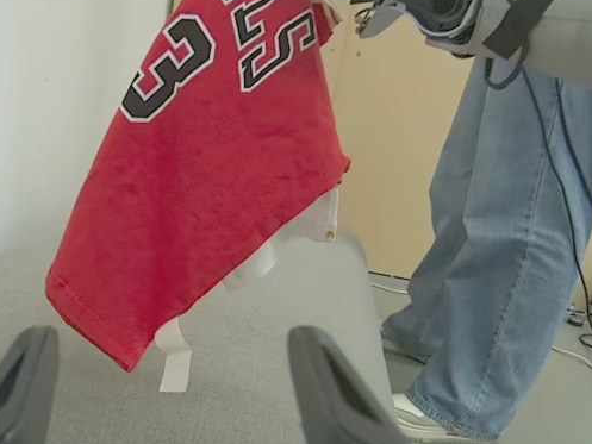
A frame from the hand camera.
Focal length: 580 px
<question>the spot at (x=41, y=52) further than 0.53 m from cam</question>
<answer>Yep</answer>
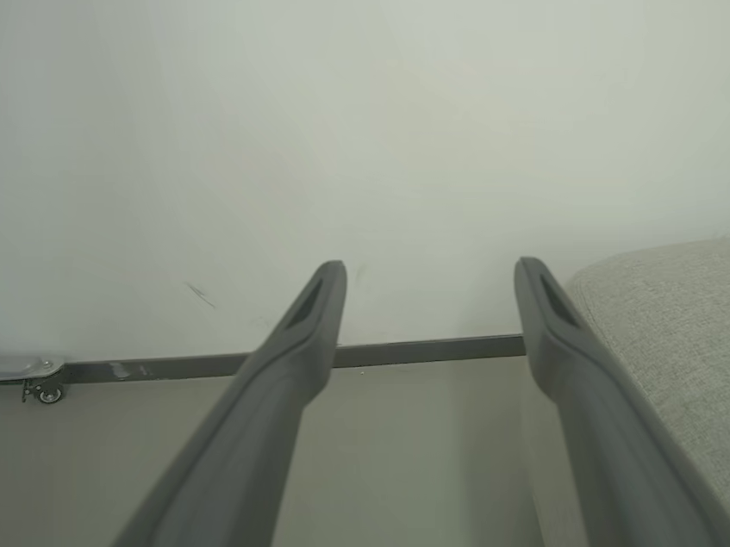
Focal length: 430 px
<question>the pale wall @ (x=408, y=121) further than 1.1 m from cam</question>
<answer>Nope</answer>
